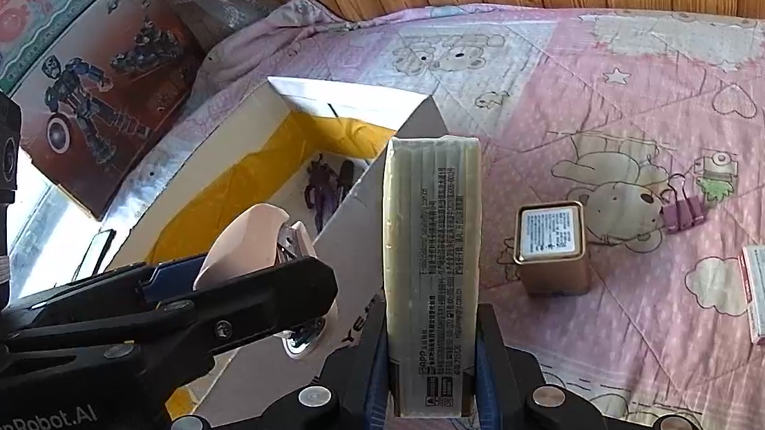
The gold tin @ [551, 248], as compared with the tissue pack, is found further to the right in the image.
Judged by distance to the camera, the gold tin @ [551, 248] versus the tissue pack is farther.
